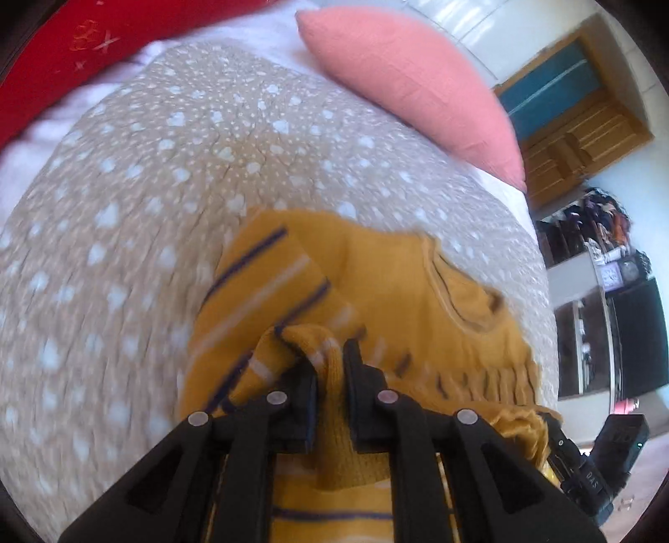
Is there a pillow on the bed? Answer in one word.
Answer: Yes
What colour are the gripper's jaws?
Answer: Black
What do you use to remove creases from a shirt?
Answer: An iron
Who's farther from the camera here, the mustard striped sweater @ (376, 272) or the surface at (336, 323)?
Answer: the mustard striped sweater @ (376, 272)
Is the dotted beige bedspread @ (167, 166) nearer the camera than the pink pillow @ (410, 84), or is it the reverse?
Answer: the dotted beige bedspread
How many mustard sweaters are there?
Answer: One
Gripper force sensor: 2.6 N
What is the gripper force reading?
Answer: 2.6 N
